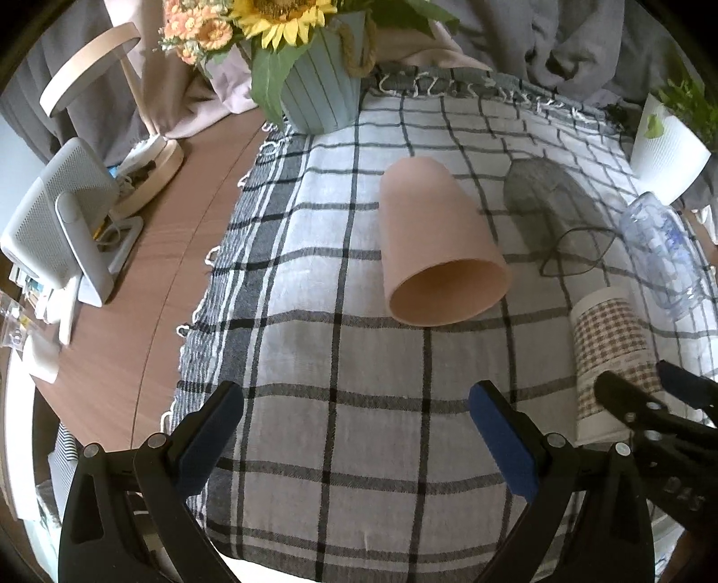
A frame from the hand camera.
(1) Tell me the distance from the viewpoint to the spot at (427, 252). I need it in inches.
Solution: Approximately 5.0 in.
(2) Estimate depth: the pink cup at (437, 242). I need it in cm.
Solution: Approximately 12.7 cm.
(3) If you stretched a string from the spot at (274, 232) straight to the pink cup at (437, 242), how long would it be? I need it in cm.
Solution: Approximately 15.8 cm.
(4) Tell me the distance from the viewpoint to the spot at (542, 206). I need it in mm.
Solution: Approximately 154 mm.
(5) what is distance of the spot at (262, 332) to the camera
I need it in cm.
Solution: Approximately 19.4 cm.
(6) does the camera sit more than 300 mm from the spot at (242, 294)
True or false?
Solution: False.
